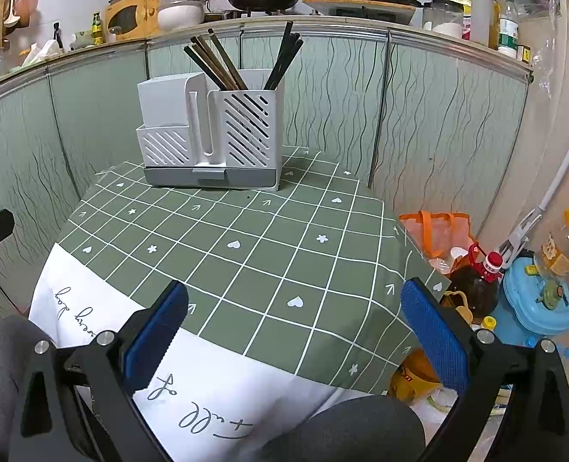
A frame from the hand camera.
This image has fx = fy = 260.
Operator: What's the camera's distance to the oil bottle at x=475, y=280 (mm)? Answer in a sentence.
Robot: From where the picture was taken, the oil bottle at x=475, y=280 is about 489 mm away.
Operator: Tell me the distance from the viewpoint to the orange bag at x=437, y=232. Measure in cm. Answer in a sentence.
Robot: The distance between the lens and the orange bag at x=437, y=232 is 65.8 cm.
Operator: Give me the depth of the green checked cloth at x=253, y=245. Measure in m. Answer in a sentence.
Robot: From the viewpoint of this photo, the green checked cloth at x=253, y=245 is 0.323 m away.
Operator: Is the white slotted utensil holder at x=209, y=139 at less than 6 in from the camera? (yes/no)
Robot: no
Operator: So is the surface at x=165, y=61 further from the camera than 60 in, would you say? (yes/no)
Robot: no
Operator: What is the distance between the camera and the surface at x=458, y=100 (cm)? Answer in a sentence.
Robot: Along the camera's viewing axis, the surface at x=458, y=100 is 53.8 cm out.
